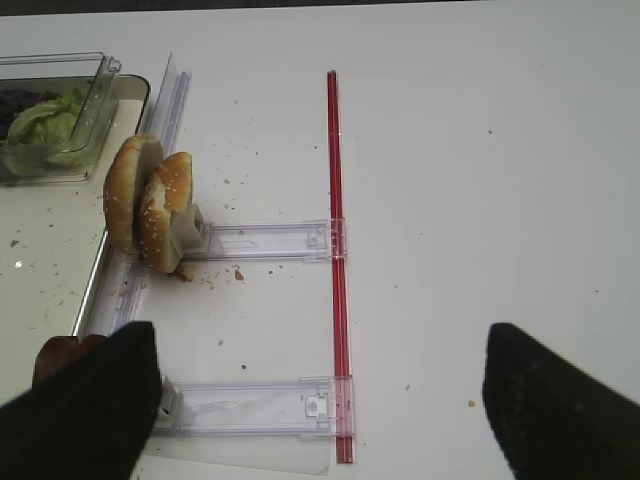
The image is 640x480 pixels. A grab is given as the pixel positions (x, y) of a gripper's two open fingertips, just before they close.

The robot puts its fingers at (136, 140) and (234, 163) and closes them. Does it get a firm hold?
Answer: No

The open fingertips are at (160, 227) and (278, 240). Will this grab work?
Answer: No

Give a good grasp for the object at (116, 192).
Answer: [[93, 192], [214, 201]]

